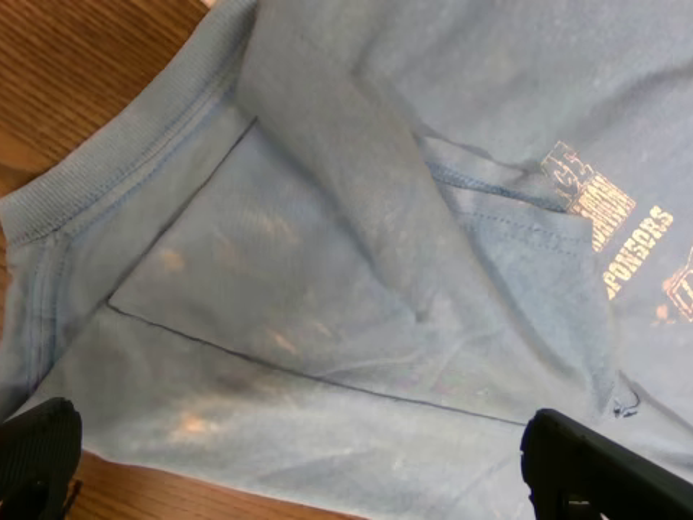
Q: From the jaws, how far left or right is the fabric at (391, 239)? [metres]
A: Right 0.036 metres
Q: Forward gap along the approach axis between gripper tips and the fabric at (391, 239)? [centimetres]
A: 10.5 centimetres
